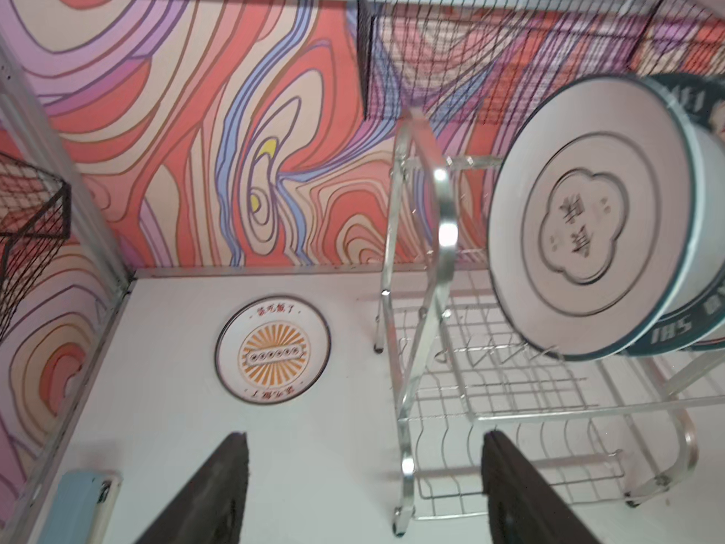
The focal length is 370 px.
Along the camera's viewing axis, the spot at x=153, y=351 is 60.3 cm out.
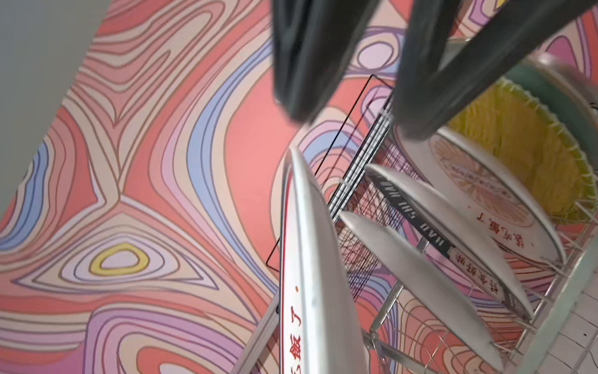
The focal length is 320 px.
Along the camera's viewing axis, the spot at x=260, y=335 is 60.6 cm out.
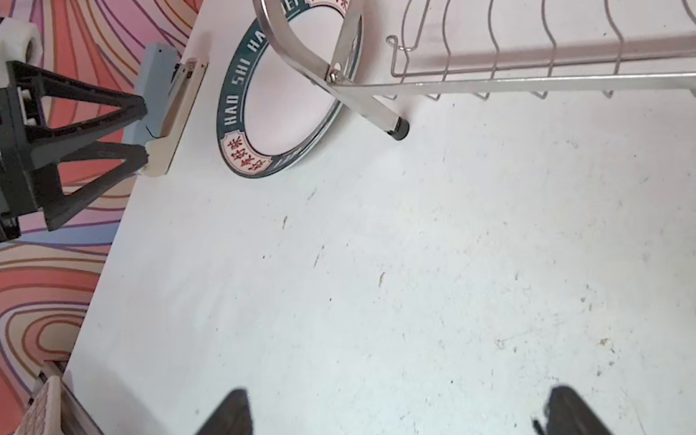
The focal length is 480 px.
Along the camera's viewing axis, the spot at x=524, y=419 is 26.0 cm out.
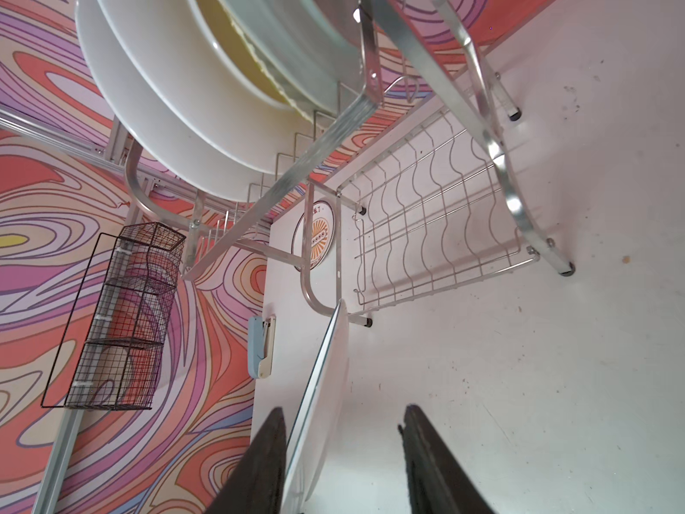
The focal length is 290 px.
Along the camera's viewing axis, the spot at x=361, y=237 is 62.0 cm out.
